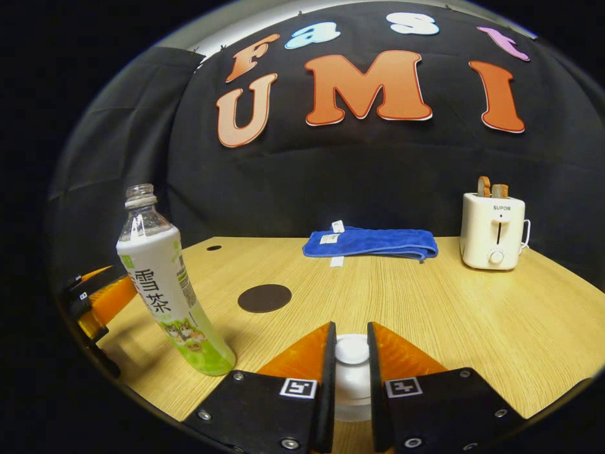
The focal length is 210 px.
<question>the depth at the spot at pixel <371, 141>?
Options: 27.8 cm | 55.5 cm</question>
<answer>55.5 cm</answer>
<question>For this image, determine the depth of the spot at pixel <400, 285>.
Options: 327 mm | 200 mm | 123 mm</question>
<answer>327 mm</answer>
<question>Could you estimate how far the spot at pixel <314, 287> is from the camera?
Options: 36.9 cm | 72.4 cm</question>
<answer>36.9 cm</answer>
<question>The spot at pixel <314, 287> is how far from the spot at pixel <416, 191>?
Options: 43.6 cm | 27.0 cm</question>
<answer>43.6 cm</answer>
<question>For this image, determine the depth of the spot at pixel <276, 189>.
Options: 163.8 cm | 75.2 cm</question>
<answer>75.2 cm</answer>
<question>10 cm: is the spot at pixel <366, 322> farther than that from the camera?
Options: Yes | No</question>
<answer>Yes</answer>
